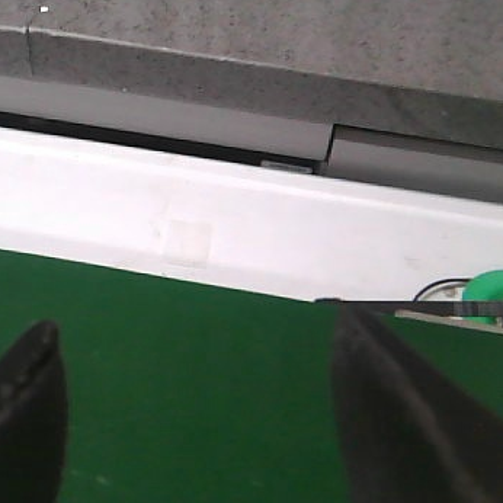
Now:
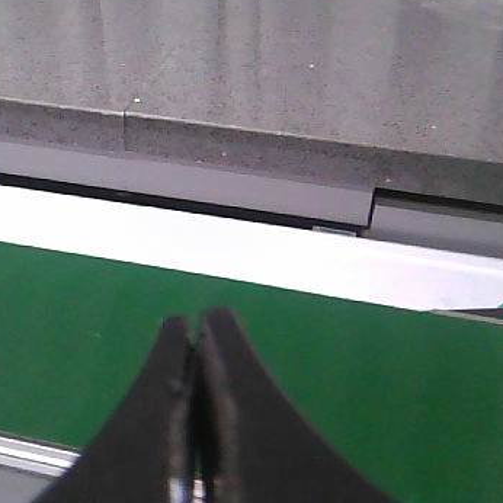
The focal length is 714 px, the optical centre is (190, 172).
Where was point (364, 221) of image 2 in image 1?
[321, 156]
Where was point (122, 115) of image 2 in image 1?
[24, 32]
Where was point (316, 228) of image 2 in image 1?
[264, 164]
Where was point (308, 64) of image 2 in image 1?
out of view
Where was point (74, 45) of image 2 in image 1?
out of view
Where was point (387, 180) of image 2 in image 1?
[351, 116]
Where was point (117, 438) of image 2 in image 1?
on the gripper
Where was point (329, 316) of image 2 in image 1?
[272, 329]
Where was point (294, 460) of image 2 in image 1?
on the gripper
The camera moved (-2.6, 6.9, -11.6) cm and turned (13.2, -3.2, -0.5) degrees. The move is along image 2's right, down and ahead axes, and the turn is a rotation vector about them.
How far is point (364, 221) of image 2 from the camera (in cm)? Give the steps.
In image 1: (321, 156)
Lens distortion: small
Corrected for the turn = (321, 156) rotated by (-13.2, 3.2, 0.5) degrees = (366, 325)
Disparity in y = 325 - 221 = 104 px
Pixels from centre = 325 - 172 = 153 px
Depth = (focal length · move down - pixels from centre · move ahead) / disparity = (714 · 6.9 - 153 · (-11.6)) / 104 = (4926.6 - (-1774.8)) / 104 = 6701.4 / 104 = 64.4 cm
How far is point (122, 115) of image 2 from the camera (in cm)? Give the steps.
In image 1: (24, 32)
Lens distortion: small
Corrected for the turn = (24, 32) rotated by (-13.2, 3.2, 0.5) degrees = (69, 198)
Disparity in y = 198 - 115 = 83 px
Pixels from centre = 198 - 172 = 26 px
Depth = (focal length · move down - pixels from centre · move ahead) / disparity = (714 · 6.9 - 26 · (-11.6)) / 83 = (4926.6 - (-301.6)) / 83 = 5228.2 / 83 = 63.0 cm
